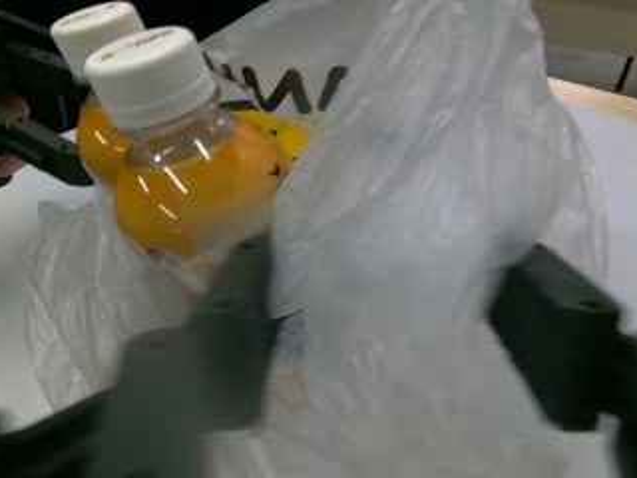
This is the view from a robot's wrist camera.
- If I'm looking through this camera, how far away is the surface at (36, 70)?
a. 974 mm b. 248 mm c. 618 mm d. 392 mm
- b
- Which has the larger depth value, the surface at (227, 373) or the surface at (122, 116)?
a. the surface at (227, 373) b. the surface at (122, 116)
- b
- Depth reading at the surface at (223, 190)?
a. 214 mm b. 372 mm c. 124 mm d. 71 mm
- c
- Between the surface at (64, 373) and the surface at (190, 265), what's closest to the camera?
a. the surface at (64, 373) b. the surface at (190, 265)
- b
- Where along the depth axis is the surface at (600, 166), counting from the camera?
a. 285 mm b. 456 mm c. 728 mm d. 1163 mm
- a
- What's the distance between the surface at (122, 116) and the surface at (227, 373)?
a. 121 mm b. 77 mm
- b
